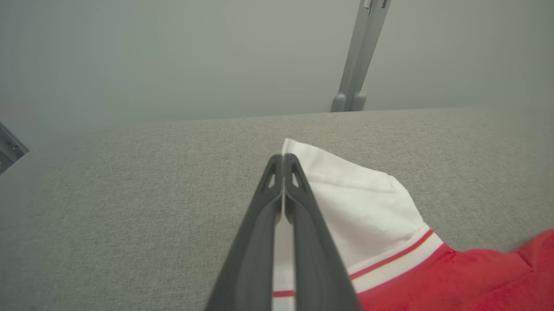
Operator: Pick the nearer of the grey metal post at (359, 56) and the point at (499, 298).
Robot: The point at (499, 298).
Operator: what is the distance from camera to the point at (194, 56) minus the distance to the point at (61, 188)
Robot: Around 27.9 cm.
Operator: For the point at (243, 102) and the point at (486, 122), whose distance to the camera is larger?
Robot: The point at (243, 102).
Operator: What is the depth value of the point at (382, 25)?
Robot: Around 50.9 cm.
Operator: What's the depth of the point at (422, 28) in this frame?
Robot: Around 52.2 cm.
